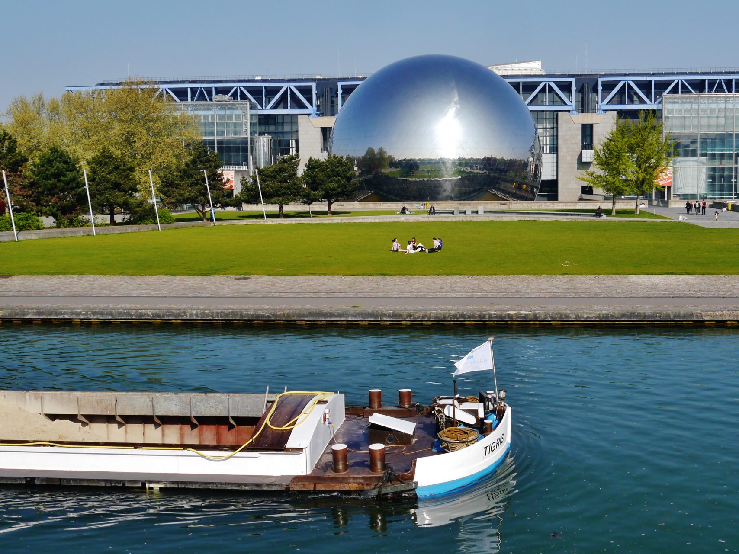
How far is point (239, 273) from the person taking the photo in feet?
139

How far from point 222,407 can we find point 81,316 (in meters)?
17.3

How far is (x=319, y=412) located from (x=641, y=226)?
5938 cm

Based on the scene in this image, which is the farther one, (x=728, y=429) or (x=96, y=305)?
(x=96, y=305)

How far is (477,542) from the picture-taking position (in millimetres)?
13455

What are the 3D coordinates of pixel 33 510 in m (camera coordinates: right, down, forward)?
(-6.00, 4.19, 15.91)

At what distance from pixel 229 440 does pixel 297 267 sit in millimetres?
26953

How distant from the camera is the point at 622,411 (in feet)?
64.9

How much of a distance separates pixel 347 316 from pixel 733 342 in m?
13.1

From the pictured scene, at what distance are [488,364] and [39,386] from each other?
1340 cm

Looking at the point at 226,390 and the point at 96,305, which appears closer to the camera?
the point at 226,390

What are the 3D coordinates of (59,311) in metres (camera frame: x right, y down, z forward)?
(-11.59, 1.28, 33.20)

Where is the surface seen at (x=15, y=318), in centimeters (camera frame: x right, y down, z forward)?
(-1329, 156, 3340)

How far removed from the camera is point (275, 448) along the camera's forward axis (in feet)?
53.4

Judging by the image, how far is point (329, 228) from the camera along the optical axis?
73.0 meters

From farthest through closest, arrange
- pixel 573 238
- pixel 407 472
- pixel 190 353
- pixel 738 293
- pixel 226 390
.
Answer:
1. pixel 573 238
2. pixel 738 293
3. pixel 190 353
4. pixel 226 390
5. pixel 407 472

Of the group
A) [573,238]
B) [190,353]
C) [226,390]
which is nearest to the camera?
[226,390]

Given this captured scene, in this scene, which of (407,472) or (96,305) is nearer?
(407,472)

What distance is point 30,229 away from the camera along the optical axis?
230 ft

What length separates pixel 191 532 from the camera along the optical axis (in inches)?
569

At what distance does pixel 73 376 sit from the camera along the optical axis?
24.8 metres

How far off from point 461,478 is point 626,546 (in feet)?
12.0

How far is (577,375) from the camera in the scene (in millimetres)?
23293
